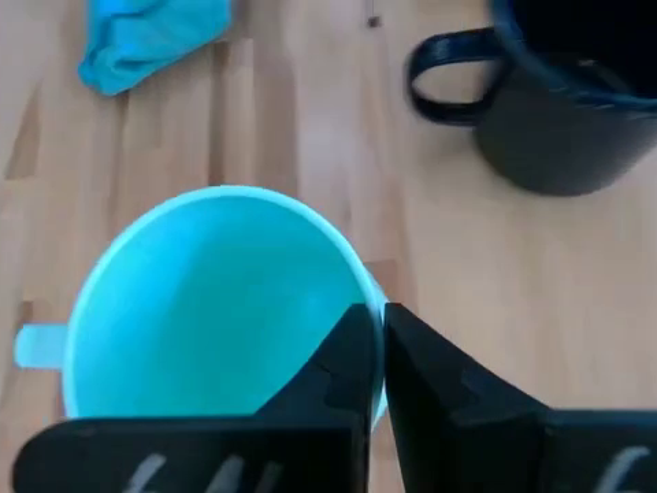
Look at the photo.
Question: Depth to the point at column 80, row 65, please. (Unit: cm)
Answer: About 44.5 cm

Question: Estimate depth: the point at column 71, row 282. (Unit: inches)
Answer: About 16.1 in

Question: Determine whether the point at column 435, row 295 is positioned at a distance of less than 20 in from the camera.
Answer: Yes

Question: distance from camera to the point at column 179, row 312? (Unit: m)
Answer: About 0.137 m

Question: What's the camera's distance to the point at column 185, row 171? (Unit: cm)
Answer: About 42.6 cm

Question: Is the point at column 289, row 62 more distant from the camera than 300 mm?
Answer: Yes

